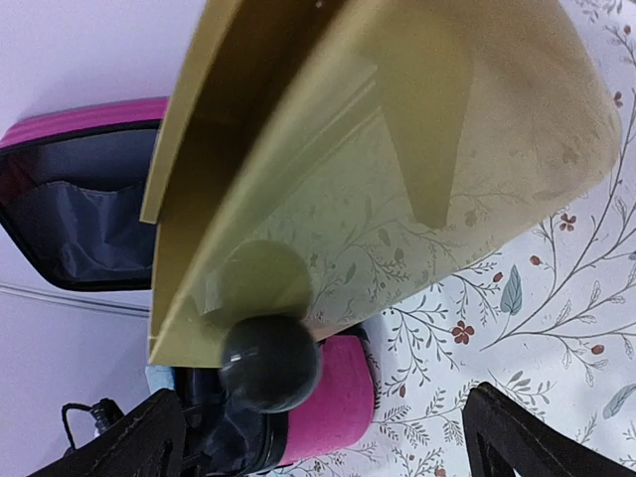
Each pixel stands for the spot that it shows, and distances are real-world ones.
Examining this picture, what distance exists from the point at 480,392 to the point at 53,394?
104.6 centimetres

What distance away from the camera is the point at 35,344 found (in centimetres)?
70.4

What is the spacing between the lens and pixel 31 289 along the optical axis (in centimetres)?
76.2

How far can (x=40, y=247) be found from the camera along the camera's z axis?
0.55 m

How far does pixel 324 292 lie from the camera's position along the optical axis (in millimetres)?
86

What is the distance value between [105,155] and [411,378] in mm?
559

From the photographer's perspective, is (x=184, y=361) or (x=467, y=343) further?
(x=467, y=343)

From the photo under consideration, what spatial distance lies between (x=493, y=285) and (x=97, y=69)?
58.1cm

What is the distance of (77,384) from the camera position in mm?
723

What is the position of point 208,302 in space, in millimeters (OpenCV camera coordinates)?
(-28, 16, 81)

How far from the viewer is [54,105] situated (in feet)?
1.37

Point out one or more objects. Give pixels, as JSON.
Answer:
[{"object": "pulled-out yellow drawer", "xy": [397, 149]}]

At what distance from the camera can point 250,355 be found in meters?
0.08

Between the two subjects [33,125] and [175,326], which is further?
[33,125]

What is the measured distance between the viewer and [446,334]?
0.24m

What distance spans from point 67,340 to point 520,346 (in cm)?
107.9

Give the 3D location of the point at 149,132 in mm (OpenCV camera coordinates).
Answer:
(-278, -170, 489)

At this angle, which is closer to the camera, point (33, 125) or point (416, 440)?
point (416, 440)
